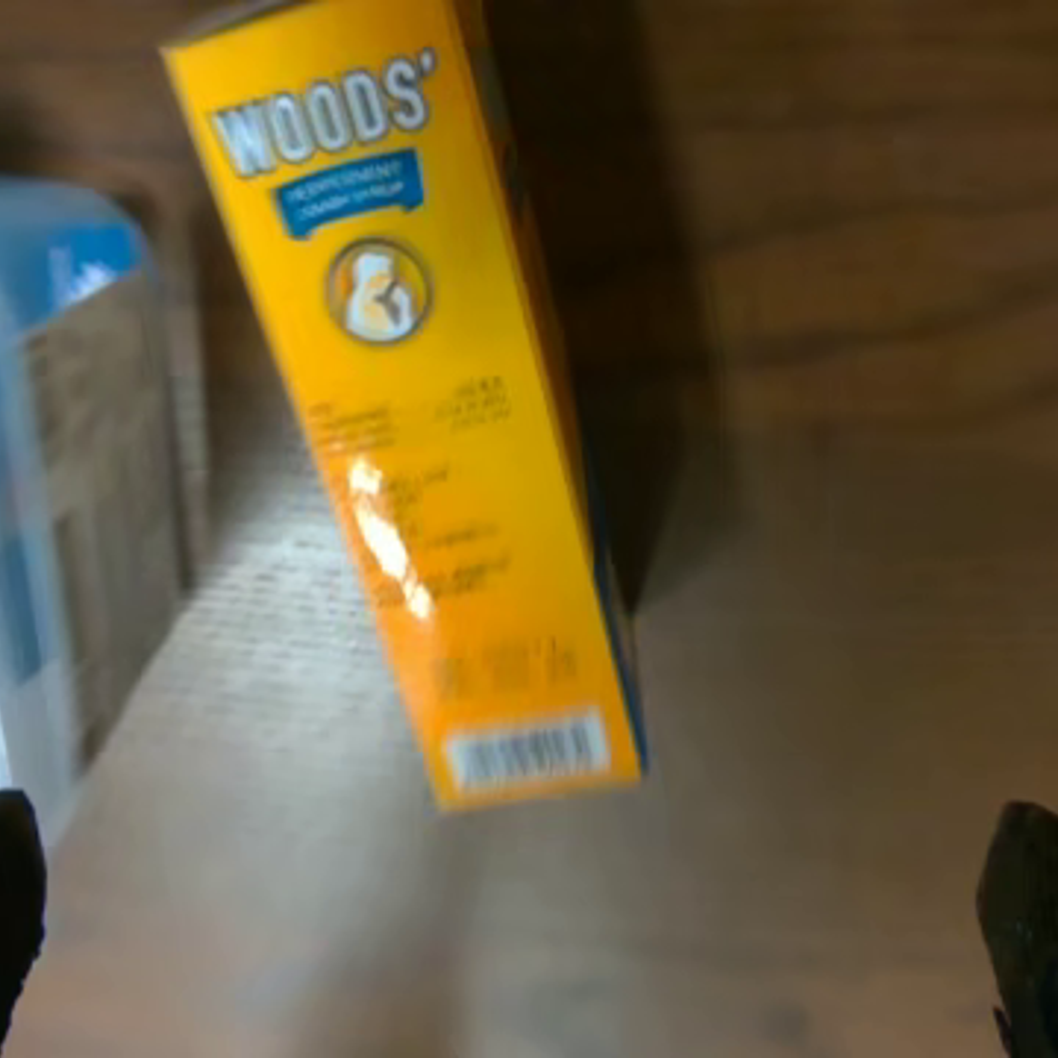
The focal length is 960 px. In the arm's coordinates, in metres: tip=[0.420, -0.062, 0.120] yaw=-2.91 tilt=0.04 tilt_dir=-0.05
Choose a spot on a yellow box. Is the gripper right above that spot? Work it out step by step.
Yellow box: at (336, 89)
Going straight down, the gripper lands at: (528, 554)
Offset right in the image: about -0.027 m
Offset up in the image: about 0.072 m
Image right, in the arm's axes = (cos(yaw), sin(yaw)) = (cos(-2.91), sin(-2.91)) = (-0.973, -0.230)
Image up, in the arm's axes = (-sin(yaw), cos(yaw)) = (0.230, -0.973)
Move = offset right * image right + offset up * image up = -0.027 * (-0.973, -0.230) + 0.072 * (0.230, -0.973) = (0.043, -0.064) m
Goal = tip + move = (0.420, -0.062) + (0.043, -0.064) = (0.463, -0.126) m
Distance to move = sqrt(0.043^2 + (-0.064)^2) = 0.077 m
Lined up (within 0.02 m)? 0.077 >= 0.02, so no
